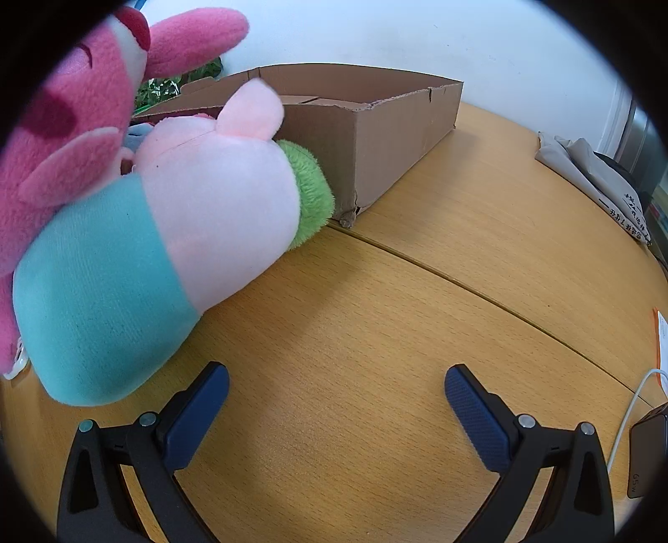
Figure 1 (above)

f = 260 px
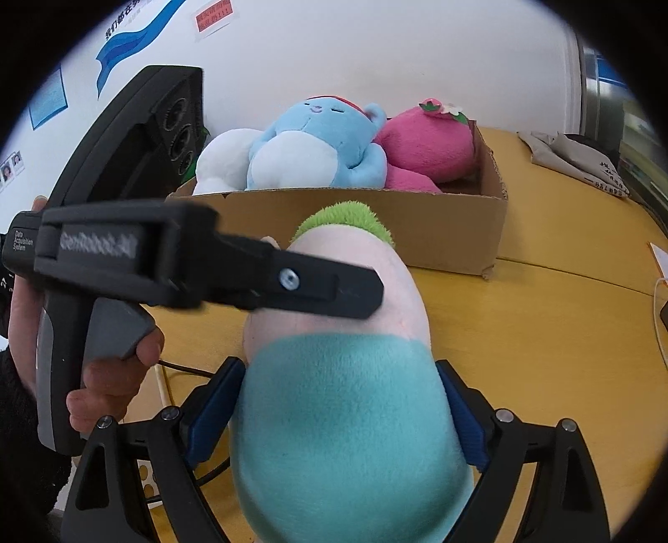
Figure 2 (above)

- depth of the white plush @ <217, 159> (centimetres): 30.2
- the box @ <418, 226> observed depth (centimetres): 19.8
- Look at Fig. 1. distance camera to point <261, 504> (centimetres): 8.3
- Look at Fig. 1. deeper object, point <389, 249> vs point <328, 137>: point <389, 249>
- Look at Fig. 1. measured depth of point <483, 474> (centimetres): 8.6
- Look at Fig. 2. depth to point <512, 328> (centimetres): 17.2
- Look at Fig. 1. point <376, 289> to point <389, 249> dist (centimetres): 3.5
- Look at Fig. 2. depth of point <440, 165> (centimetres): 27.7
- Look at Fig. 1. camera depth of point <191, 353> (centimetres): 12.9
